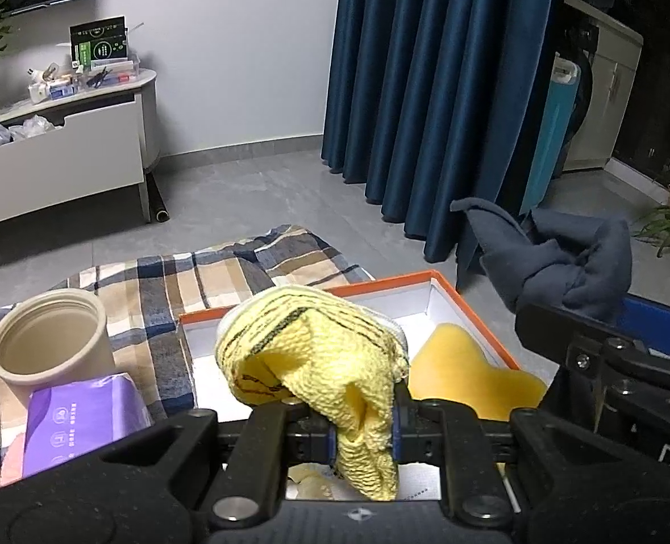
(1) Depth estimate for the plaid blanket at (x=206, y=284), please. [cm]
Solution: 42.7 centimetres
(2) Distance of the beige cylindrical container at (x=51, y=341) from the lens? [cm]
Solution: 25.3 centimetres
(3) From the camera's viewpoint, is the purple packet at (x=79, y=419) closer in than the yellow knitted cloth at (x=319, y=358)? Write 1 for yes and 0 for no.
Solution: 0
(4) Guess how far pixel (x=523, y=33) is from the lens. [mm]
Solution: 738 millimetres
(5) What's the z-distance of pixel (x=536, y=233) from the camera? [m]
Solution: 0.177 metres
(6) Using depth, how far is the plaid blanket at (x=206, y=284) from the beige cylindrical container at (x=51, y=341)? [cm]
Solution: 19.1 centimetres
